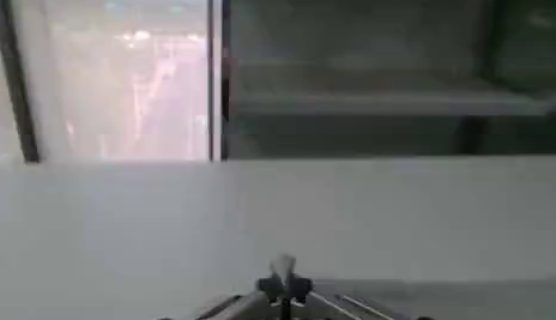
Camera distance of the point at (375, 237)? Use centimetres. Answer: 30.6 centimetres
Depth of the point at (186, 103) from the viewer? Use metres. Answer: 1.510 metres
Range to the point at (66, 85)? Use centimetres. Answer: 143.6 centimetres
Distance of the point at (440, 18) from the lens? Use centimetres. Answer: 137.2 centimetres
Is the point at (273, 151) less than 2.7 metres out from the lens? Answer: yep
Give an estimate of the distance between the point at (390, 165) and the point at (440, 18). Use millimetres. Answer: 1125 millimetres
